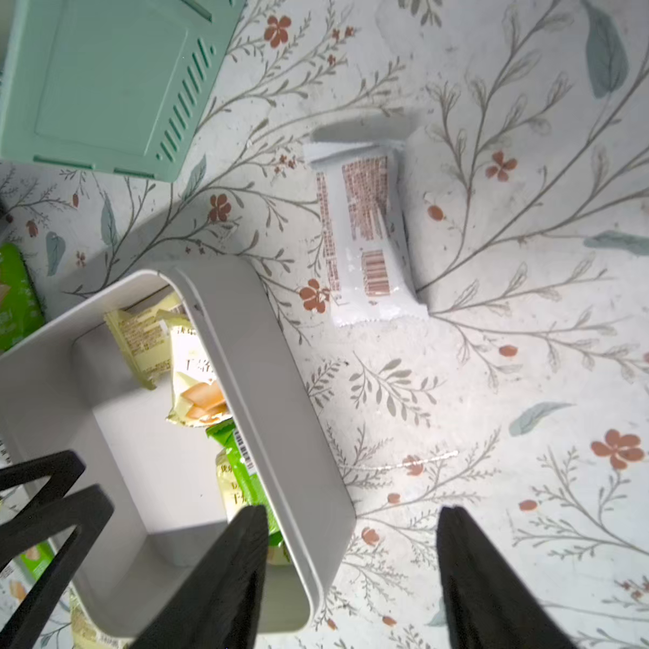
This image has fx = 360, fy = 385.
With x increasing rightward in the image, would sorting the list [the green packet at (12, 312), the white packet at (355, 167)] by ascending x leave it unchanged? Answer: yes
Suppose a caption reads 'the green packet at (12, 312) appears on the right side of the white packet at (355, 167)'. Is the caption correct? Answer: no
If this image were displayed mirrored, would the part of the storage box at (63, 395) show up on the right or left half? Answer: right
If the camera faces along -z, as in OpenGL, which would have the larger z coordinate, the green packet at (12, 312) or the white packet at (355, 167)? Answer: the white packet
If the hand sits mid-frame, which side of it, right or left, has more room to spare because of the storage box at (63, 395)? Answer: right
